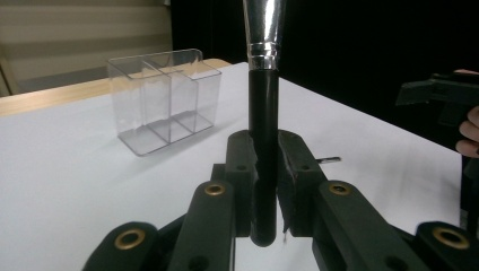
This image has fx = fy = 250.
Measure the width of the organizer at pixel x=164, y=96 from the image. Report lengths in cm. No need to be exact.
13
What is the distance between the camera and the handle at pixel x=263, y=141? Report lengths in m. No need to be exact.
0.09
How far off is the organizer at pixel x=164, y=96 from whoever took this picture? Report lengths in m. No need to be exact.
0.27
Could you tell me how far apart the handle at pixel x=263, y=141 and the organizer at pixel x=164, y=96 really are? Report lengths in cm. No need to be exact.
22
